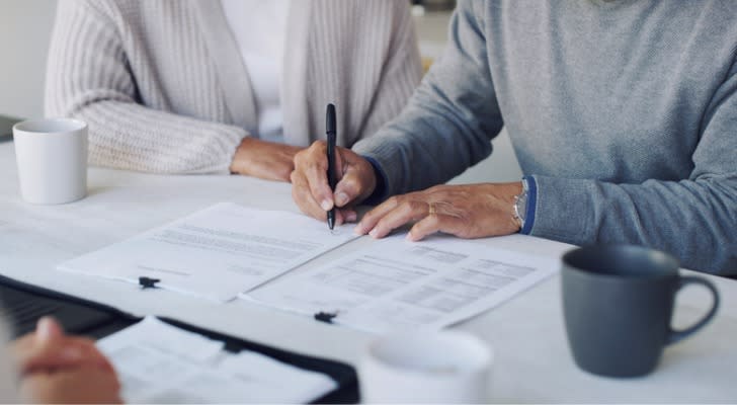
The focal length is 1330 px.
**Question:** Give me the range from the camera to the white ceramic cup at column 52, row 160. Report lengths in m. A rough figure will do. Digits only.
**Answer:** 1.44

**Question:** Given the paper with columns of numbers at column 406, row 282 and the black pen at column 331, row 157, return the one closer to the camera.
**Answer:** paper with columns of numbers

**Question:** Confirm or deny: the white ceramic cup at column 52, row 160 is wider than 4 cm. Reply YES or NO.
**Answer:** YES

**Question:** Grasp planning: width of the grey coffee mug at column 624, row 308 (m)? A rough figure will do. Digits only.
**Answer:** 0.10

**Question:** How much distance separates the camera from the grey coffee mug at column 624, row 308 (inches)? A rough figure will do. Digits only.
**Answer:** 39

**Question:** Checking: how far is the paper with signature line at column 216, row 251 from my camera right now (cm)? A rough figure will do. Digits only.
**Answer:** 128

